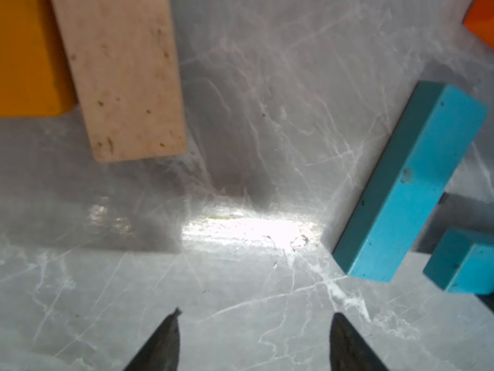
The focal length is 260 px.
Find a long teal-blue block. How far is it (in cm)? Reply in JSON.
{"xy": [441, 121], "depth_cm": 10.8}
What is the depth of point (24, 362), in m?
0.118
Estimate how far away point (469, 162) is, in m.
0.141
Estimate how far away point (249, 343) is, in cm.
14.8
